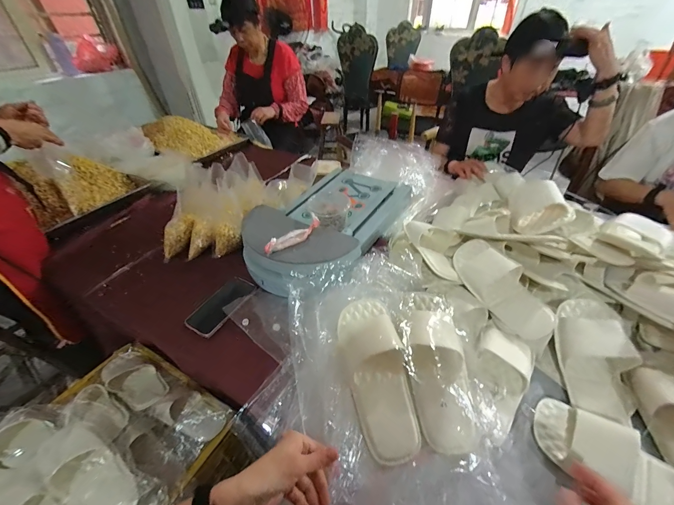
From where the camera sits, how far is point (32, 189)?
2.775 feet

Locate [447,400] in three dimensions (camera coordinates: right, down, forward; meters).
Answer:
(0.180, 0.242, 0.467)

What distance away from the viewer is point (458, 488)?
0.41 metres

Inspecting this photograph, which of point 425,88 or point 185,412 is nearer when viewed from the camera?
point 185,412

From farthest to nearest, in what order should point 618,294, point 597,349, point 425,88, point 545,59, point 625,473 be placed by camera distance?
point 425,88, point 545,59, point 618,294, point 597,349, point 625,473

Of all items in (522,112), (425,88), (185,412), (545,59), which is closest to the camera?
(185,412)

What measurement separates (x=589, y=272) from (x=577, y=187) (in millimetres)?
885

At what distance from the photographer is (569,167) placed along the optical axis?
1268 millimetres

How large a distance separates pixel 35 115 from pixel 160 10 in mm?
1238

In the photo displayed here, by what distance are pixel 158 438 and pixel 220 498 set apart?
16.57 inches

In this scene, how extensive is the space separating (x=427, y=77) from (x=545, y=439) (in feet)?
8.79

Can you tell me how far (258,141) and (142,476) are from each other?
1.31 meters

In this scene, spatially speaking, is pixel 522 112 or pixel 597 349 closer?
pixel 597 349

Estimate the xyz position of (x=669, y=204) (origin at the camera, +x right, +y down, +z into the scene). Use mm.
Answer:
(924, -133, 793)

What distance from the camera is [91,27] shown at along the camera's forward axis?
68.53 inches

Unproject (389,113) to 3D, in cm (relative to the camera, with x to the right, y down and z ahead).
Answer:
(36.6, -97.5, 200.7)

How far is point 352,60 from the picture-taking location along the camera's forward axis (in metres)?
2.41

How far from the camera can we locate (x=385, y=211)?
0.82 m

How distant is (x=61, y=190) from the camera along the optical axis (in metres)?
0.78

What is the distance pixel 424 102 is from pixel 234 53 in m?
1.75

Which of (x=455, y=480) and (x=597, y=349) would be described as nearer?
(x=455, y=480)

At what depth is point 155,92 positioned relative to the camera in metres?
2.25

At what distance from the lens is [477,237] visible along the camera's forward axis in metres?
0.66
